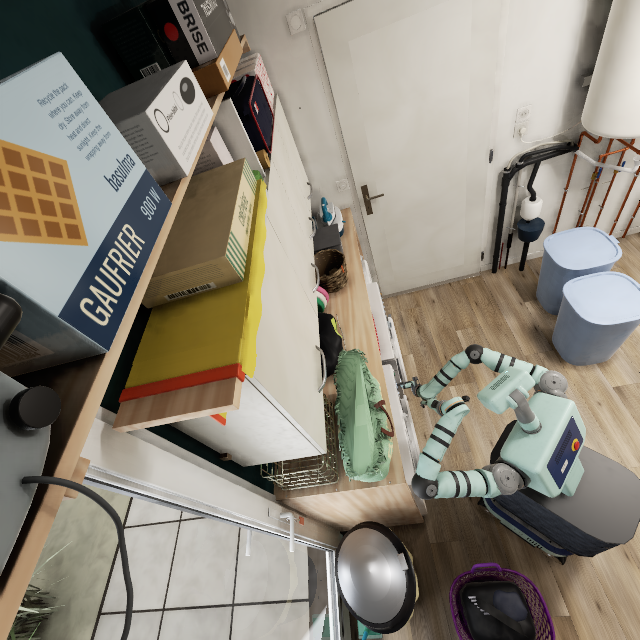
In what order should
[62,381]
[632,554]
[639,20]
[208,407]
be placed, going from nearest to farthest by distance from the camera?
[62,381], [208,407], [639,20], [632,554]

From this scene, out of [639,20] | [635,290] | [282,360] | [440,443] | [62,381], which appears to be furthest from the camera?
[635,290]

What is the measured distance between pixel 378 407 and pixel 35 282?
1085 millimetres

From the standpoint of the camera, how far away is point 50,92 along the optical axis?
0.421 meters

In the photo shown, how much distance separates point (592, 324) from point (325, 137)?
6.312 feet

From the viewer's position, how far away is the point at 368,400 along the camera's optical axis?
4.099 feet

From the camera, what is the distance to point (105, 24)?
929 mm

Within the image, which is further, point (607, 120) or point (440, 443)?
point (607, 120)

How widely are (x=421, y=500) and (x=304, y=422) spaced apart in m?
1.048

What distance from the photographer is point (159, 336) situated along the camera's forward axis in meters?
0.756

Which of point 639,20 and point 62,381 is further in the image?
point 639,20

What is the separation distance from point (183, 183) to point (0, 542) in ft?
2.104

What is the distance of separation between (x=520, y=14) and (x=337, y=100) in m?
0.979

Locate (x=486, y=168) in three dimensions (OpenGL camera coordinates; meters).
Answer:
(1.133, 1.031, -2.254)

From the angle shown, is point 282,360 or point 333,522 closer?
point 282,360

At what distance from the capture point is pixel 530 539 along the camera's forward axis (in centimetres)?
167.6

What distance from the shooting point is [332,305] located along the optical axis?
189.7cm

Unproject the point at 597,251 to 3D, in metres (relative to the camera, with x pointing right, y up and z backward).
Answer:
(1.794, 0.443, -2.140)

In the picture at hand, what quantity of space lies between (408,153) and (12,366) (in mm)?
2281

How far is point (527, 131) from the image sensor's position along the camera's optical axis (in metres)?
2.093

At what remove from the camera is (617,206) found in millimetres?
2564

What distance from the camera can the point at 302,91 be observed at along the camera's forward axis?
1.871 m

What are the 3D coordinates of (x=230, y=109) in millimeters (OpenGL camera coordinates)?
(-290, 682, -1073)
